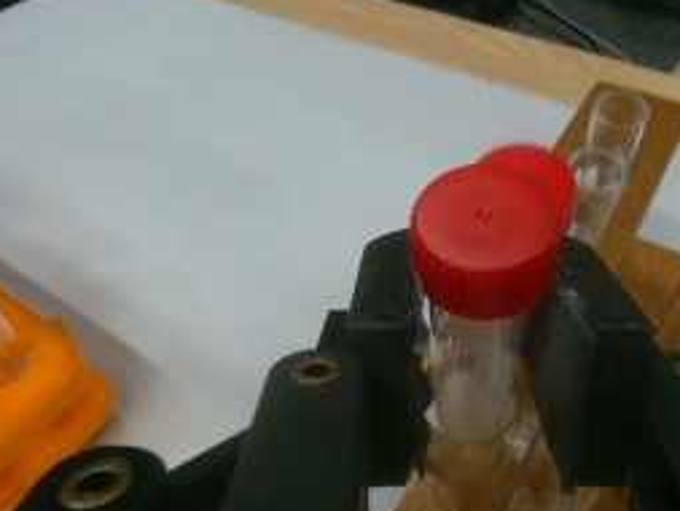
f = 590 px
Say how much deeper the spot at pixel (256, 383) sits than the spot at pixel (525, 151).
around 144 millimeters
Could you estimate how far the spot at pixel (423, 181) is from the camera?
around 305 millimeters
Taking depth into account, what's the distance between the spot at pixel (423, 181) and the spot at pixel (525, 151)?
around 210 millimeters
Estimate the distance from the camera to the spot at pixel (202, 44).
around 436 millimeters
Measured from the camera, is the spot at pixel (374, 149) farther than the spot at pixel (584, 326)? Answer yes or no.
yes
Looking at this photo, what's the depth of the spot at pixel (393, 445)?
around 79 millimeters
